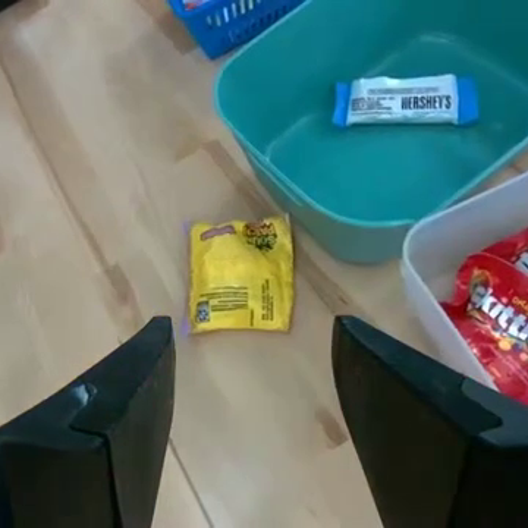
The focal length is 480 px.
In the camera image, is it false that the yellow packet seen at [241, 250] isn't on the blue-white packet seen at [380, 100]'s left? Answer in JSON.
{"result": "yes"}
If detections are sorted by top-left-origin y in ascending order, which comes first, the yellow packet seen at [241, 250] or the blue-white packet seen at [380, 100]? Answer in JSON.
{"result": "the blue-white packet"}
Were the photo reflected across its horizontal midline, where would the teal bin seen at [358, 178] end up, right or left? Answer in JSON.
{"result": "right"}
Moving the teal bin seen at [358, 178] away from the photo's centre by pulling: which side is the puller on, left or right? Answer in JSON.
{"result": "right"}
If the wrist rolled 180 degrees so the camera is upside down, would the blue-white packet seen at [380, 100] show up to the right or left of the yellow packet seen at [241, 250]? Answer in JSON.
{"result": "left"}
For a loop over y counting down from height-1 in top-left-origin pixel coordinates, which is reached first, the blue-white packet seen at [380, 100] or the yellow packet seen at [241, 250]? Answer in JSON.
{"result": "the yellow packet"}
